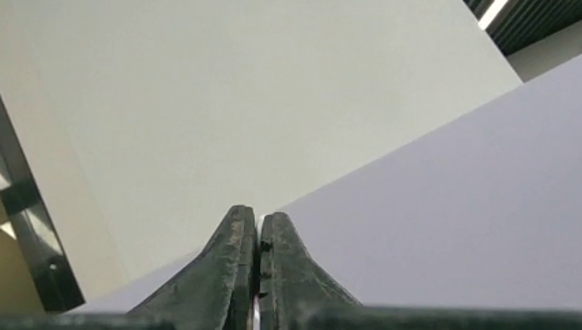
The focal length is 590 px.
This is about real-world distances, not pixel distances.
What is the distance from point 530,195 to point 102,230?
624mm

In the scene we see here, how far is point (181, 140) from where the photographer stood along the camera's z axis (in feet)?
3.015

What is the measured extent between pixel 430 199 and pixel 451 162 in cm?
6.6

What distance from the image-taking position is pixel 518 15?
417.8 centimetres

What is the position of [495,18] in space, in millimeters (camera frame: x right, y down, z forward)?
(1369, -987, 4013)

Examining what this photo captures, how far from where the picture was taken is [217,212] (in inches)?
35.03

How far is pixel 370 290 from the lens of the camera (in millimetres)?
799

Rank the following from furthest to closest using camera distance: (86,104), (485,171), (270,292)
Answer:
(86,104) > (485,171) > (270,292)

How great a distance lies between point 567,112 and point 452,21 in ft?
0.857

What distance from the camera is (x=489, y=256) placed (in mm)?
829

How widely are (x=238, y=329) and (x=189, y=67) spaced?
912 millimetres

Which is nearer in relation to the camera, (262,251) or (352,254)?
(262,251)

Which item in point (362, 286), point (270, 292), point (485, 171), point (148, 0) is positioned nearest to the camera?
point (270, 292)

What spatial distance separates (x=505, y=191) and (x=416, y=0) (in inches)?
15.48

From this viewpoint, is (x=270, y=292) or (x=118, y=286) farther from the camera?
(x=118, y=286)

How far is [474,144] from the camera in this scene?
0.879 metres

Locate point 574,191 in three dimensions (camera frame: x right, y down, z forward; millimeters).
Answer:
(408, 37, 871)

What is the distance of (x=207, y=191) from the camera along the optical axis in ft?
2.947

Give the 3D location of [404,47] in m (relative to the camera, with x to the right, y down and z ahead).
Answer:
(0.195, -0.203, 1.024)

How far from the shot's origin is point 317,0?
103.4 centimetres

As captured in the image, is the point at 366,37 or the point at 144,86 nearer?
the point at 144,86

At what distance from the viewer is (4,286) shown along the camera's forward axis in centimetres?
88.9

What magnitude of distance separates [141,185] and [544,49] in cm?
444.8
